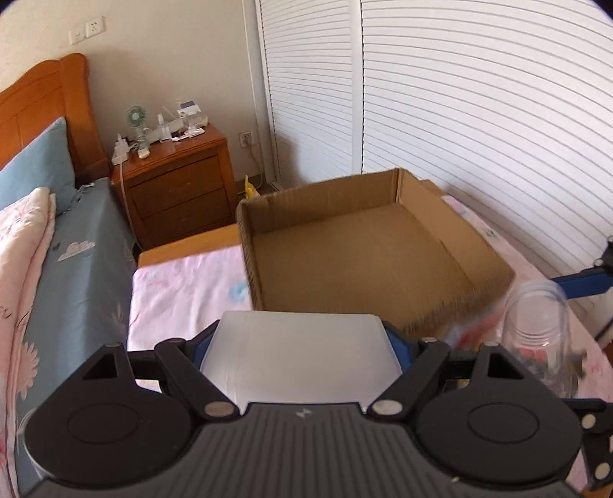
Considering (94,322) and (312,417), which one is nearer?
(312,417)

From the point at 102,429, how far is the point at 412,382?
0.079m

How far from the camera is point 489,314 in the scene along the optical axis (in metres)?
0.234

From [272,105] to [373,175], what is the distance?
1.149 m

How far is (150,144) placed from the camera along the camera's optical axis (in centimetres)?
106.0

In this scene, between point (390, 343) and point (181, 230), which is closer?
point (390, 343)

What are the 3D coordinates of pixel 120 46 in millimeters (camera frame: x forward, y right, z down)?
(804, -818, -945)

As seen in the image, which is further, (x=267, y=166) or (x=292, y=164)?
(x=267, y=166)

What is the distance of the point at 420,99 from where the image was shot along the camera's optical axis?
21.33 inches

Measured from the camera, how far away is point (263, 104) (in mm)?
1344

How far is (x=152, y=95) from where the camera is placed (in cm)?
103.9

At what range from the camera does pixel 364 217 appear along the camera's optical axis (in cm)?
42.4

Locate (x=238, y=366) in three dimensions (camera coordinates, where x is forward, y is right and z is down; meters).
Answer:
(0.107, -0.026, 0.044)

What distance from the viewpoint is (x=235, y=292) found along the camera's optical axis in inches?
13.79

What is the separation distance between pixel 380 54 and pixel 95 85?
1188mm

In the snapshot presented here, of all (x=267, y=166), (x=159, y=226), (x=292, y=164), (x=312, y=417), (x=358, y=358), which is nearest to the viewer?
(x=312, y=417)

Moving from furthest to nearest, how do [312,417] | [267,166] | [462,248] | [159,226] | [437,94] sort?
[267,166] → [159,226] → [437,94] → [462,248] → [312,417]

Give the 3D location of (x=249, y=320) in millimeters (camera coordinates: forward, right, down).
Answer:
(135, -26, 31)

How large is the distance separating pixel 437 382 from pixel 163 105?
1457 millimetres

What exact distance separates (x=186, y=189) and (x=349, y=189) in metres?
0.842

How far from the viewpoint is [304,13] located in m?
0.739

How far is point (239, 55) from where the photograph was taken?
44.76 inches

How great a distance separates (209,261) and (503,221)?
0.563 m
